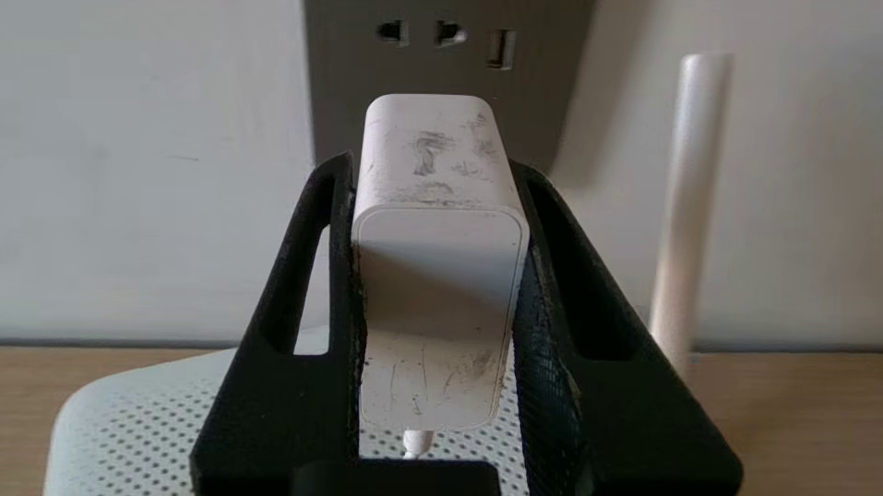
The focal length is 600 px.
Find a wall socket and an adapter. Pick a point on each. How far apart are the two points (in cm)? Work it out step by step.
Wall socket: at (450, 48), depth: about 18.8 cm
Adapter: at (439, 232), depth: about 9.6 cm
Offset in the image plane: about 5.5 cm
Depth offset = 18.8 - 9.6 = 9.2 cm
Total distance = sqrt(offset in the image plane^2 + depth offset^2) = sqrt(5.5^2 + 9.2^2) = 10.7 cm
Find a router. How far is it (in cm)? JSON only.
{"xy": [155, 433], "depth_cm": 24.8}
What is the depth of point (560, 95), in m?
0.199
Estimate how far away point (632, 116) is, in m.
0.212
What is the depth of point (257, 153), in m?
0.225
